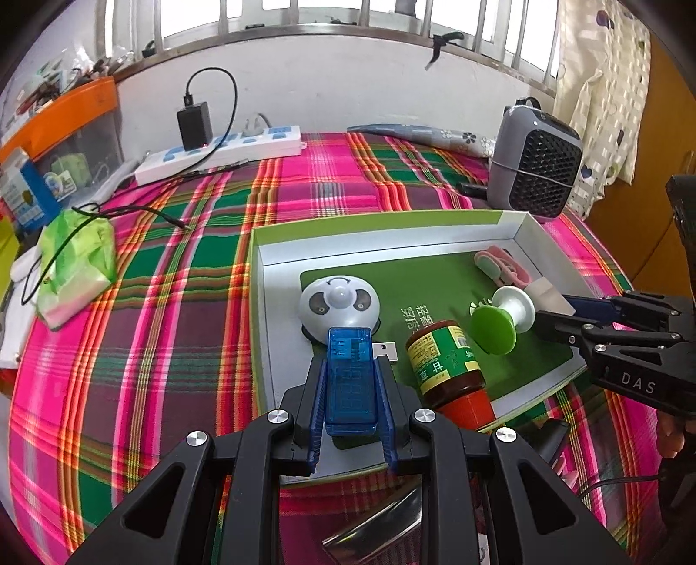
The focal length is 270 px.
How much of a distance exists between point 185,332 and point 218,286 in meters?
0.041

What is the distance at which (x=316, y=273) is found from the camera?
18.2 centimetres

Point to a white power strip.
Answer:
[226,150]

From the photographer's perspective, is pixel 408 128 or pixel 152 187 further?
pixel 408 128

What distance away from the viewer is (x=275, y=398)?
0.415ft

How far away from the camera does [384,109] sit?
1.556 feet

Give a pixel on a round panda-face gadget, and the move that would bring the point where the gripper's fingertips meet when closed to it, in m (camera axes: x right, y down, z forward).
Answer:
[339, 302], offset (-0.003, -0.031, 0.009)

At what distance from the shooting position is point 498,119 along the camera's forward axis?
1.660 ft

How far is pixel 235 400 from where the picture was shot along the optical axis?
0.410ft

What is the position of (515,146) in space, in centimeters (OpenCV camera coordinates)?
(16.5, -14.6, 19.4)

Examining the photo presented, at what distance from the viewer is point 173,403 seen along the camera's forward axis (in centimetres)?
11.9

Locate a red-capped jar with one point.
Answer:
[448,370]

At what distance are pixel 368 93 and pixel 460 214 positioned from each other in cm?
44.2

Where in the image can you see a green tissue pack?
(76,265)

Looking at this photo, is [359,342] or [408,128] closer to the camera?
[359,342]

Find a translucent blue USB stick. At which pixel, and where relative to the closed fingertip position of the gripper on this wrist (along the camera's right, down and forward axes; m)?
(350, 391), offset (0.002, 0.006, -0.020)

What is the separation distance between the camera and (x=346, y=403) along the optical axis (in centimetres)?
10.7

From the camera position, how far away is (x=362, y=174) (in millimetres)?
294

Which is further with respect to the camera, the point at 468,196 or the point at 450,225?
the point at 468,196

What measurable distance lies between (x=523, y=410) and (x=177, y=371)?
184mm

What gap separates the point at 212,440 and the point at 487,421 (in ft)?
0.351

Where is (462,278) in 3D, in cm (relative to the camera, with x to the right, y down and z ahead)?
(8.6, -1.3, 18.7)
